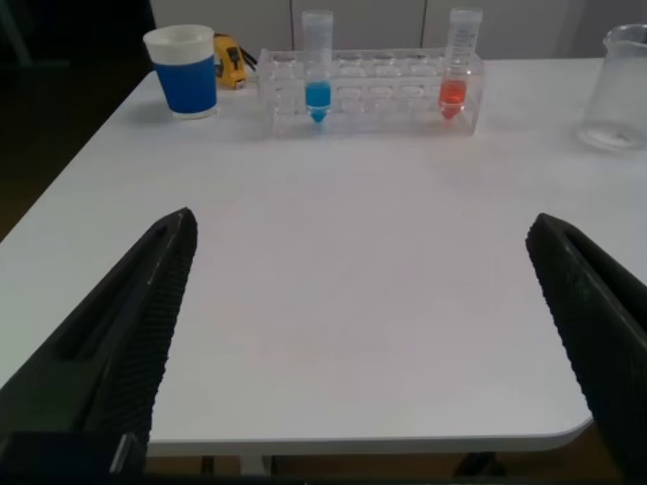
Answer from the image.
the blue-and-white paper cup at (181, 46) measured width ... 6.1 centimeters
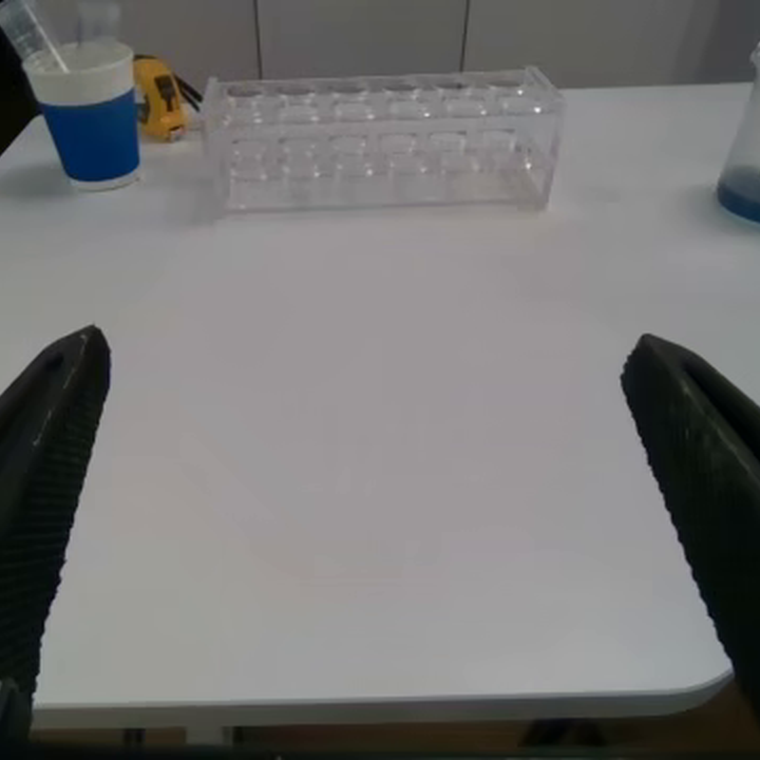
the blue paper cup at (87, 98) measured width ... 6.3 centimeters
